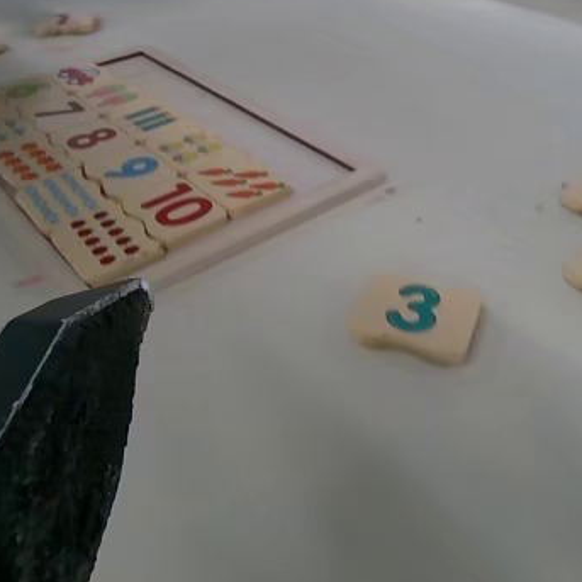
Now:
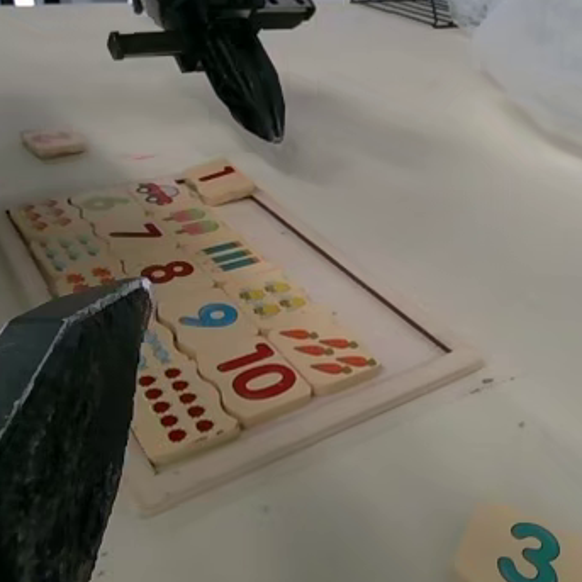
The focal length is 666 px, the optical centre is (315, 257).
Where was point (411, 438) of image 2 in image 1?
[317, 239]
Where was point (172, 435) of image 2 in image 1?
[103, 260]
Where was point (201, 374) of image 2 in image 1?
[126, 212]
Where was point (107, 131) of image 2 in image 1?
[26, 29]
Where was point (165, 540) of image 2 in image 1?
hidden
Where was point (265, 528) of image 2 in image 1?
[189, 318]
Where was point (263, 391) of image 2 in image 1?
[183, 218]
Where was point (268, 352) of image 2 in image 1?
[187, 188]
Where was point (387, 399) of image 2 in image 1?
[296, 213]
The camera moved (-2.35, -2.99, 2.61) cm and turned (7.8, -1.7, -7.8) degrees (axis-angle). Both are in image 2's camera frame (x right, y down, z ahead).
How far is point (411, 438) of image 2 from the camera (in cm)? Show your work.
Match in image 1: (317, 239)
Lens distortion: small
Without the rotation = (317, 239) rotated by (-7.8, 1.7, 7.8) degrees = (333, 331)
Parallax in y = 331 - 438 = -107 px
Pixels from centre = 331 - 257 = 74 px
Depth = (focal length * move down - pixels from centre * move ahead) / parallax = (666 * (-2.99) - 74 * 2.61) / (-107) = (-1991.34 - 193.14) / (-107) = -2184.48 / (-107) = 20.4 cm
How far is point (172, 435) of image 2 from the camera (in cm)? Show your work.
Match in image 1: (103, 260)
Lens distortion: small
Without the rotation = (103, 260) rotated by (-7.8, 1.7, 7.8) degrees = (119, 323)
Parallax in y = 323 - 435 = -112 px
Pixels from centre = 323 - 257 = 66 px
Depth = (focal length * move down - pixels from centre * move ahead) / parallax = (666 * (-2.99) - 66 * 2.61) / (-112) = (-1991.34 - 172.26) / (-112) = -2163.6 / (-112) = 19.3 cm
